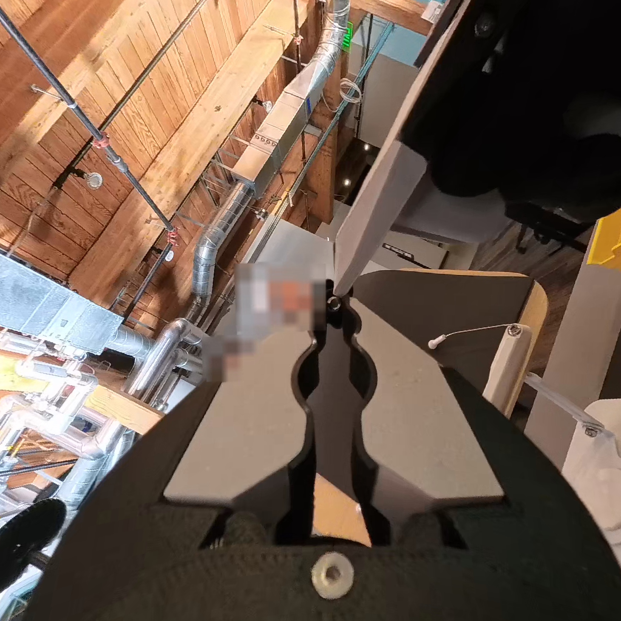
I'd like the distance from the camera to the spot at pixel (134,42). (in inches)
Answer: about 111.1 in
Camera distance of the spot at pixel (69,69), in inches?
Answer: about 83.5 in
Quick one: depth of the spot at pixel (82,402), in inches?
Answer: about 99.3 in
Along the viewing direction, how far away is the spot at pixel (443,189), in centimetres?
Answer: about 13.2 cm
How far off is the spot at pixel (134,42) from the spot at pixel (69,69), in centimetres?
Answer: about 95.4 cm
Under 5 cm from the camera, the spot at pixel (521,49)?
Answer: no
